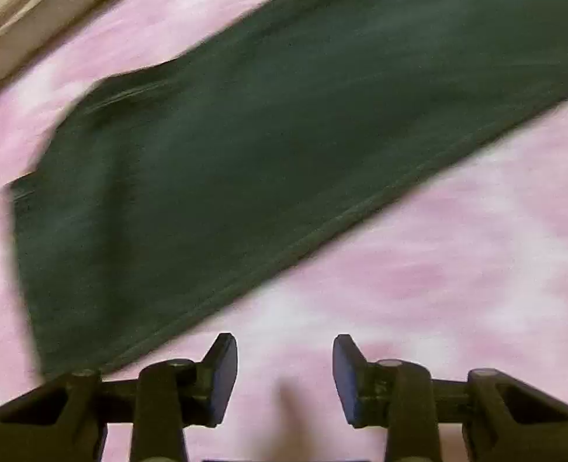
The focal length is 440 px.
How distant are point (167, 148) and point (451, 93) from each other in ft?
0.598

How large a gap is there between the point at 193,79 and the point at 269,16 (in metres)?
0.078

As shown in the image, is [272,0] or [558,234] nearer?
[558,234]

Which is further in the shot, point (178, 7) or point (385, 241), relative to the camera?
point (178, 7)

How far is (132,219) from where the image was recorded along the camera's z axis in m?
0.246

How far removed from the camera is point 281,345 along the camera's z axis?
20.9 centimetres

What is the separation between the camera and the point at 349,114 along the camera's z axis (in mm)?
254

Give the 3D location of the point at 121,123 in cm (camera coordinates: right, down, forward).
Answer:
(-10.9, -7.3, 27.1)

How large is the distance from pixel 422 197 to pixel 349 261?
5.4cm

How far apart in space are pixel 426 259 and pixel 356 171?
0.207 ft

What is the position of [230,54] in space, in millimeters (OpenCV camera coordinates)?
(-38, -125, 287)

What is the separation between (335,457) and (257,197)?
0.472 ft

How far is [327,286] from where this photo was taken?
21.7 centimetres

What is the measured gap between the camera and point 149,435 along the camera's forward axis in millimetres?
70

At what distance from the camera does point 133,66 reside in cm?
30.2

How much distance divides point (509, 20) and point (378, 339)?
0.838 feet

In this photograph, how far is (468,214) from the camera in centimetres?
21.8

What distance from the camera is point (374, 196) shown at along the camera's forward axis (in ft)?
0.757

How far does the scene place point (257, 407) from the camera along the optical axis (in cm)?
19.9

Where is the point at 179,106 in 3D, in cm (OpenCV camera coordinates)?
(-6.9, -8.3, 27.3)
